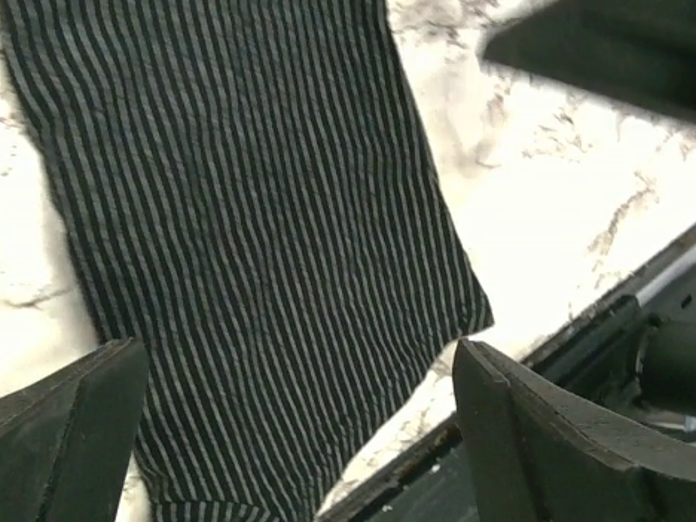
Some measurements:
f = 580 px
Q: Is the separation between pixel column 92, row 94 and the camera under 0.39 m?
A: Yep.
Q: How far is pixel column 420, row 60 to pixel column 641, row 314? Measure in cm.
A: I'd say 25.1 cm.
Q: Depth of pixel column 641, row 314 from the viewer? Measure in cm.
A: 41.6 cm, roughly.
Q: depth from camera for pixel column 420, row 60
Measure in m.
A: Pixel column 420, row 60 sits about 0.294 m away.
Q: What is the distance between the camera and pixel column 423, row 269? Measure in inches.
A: I'd say 11.5 in.
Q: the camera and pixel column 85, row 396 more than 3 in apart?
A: Yep.
